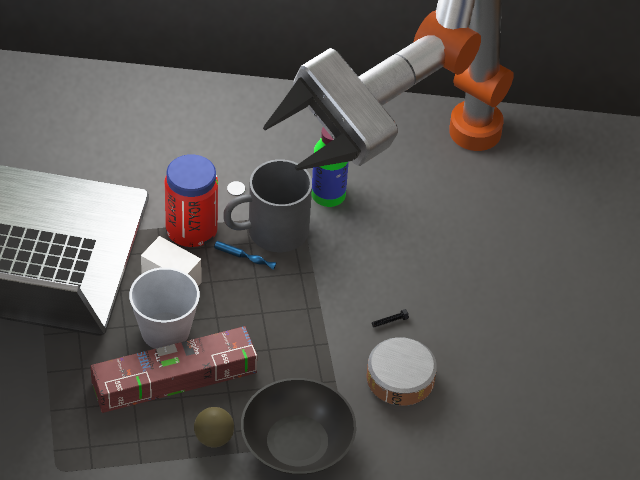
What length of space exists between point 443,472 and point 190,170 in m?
0.502

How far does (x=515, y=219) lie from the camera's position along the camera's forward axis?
2.580 m

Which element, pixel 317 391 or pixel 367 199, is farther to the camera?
pixel 367 199

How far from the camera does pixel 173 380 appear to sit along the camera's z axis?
2.348 meters

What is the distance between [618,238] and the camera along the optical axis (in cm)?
256.7

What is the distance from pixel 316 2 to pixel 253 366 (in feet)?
2.008

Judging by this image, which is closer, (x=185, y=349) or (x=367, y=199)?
(x=185, y=349)

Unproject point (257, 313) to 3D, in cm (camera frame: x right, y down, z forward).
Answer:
(-8.0, 9.4, 245.8)

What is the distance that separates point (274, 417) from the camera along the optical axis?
2.348 metres

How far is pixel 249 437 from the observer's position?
230.6 centimetres

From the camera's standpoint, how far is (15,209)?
8.318 ft

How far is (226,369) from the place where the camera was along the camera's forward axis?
2369 millimetres

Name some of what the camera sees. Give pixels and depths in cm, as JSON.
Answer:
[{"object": "bowl", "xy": [298, 426], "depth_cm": 234.5}, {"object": "box", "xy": [173, 369], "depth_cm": 235.0}]

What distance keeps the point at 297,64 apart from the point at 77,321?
64.6 cm

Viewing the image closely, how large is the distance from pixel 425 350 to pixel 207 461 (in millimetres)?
305

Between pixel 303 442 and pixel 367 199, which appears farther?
pixel 367 199

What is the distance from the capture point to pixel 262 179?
2.518 m

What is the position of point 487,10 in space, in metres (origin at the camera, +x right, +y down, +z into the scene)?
(0.212, -0.290, 2.440)
